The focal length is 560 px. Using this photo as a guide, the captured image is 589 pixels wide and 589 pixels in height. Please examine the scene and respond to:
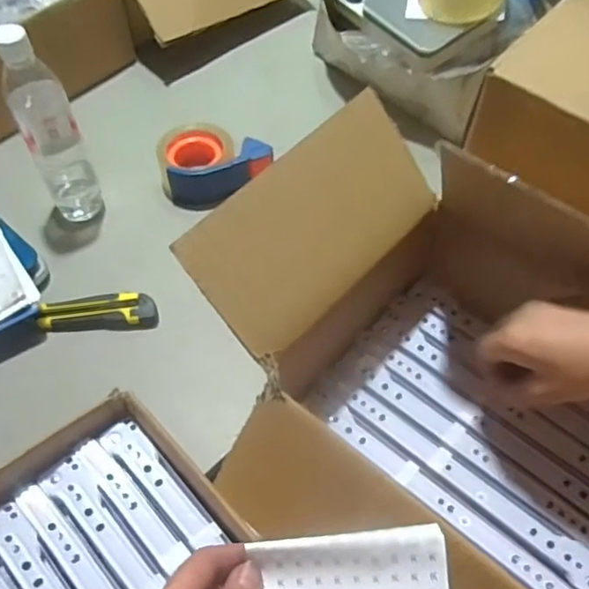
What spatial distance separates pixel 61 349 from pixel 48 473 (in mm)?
241

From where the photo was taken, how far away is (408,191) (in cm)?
51.8

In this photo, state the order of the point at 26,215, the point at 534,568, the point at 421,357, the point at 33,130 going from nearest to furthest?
the point at 534,568 < the point at 421,357 < the point at 33,130 < the point at 26,215

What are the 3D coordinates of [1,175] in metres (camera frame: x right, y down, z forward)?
(-0.396, -0.155, 0.777)

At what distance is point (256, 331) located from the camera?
1.413 feet

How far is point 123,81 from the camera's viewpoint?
92.6 cm

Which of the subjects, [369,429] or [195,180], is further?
[195,180]

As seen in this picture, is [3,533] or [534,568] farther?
[534,568]

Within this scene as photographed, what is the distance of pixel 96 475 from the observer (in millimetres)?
433

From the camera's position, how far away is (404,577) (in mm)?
331

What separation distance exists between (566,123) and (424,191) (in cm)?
12.7

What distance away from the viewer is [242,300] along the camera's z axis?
0.428m

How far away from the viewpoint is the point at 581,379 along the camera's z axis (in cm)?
38.7

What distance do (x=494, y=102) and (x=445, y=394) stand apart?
0.821 ft

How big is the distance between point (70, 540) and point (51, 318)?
0.315 m

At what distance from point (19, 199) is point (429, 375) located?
1.902 ft

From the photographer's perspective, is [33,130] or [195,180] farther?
[195,180]

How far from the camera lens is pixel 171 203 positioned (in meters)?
0.783

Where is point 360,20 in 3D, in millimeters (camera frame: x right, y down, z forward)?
(93, -381, 881)

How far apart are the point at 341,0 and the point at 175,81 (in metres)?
0.280

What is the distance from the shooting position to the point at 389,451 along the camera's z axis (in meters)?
0.496

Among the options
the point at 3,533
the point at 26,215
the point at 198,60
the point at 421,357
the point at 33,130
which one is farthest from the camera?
the point at 198,60

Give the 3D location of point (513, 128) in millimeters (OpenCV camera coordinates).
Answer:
(168, -122, 463)
